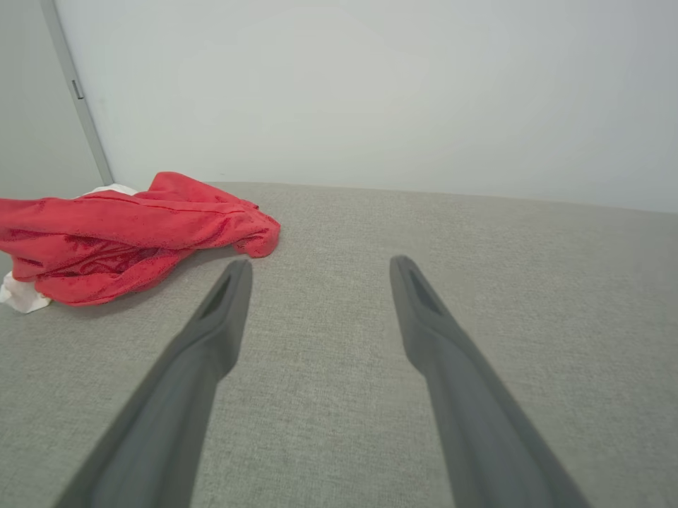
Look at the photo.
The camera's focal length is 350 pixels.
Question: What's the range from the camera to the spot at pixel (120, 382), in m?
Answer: The spot at pixel (120, 382) is at a depth of 0.222 meters.

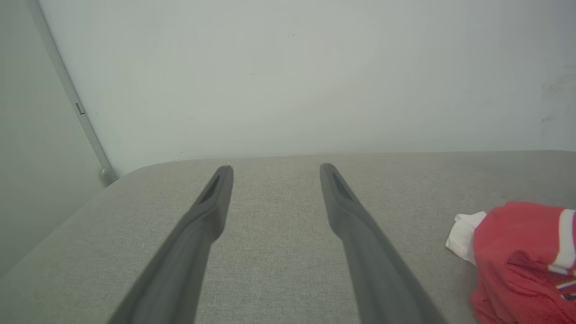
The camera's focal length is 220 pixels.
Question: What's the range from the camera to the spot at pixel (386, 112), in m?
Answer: The spot at pixel (386, 112) is at a depth of 0.622 meters.

